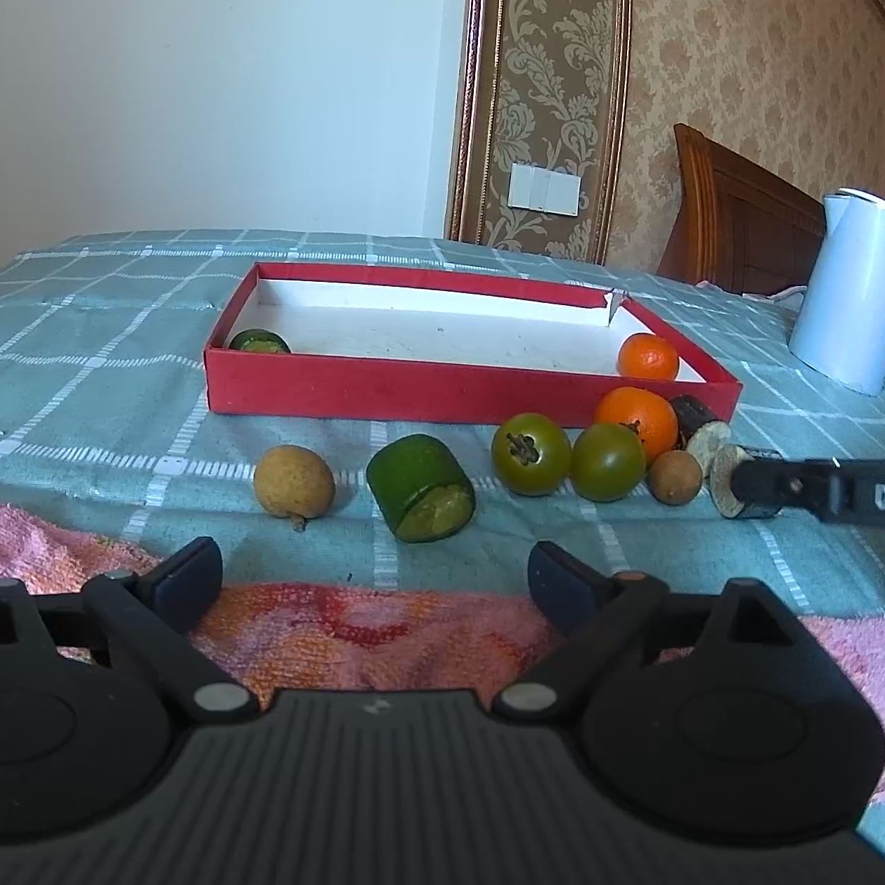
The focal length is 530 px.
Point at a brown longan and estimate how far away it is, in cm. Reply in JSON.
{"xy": [294, 481], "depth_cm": 17.8}
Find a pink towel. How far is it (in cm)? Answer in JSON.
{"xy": [361, 628], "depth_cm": 13.1}
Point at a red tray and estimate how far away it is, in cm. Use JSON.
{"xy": [460, 390], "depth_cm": 24.9}
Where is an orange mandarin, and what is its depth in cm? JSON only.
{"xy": [647, 356], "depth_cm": 31.0}
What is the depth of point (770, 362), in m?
0.44
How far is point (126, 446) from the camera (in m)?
0.22
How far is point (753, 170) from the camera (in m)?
1.07
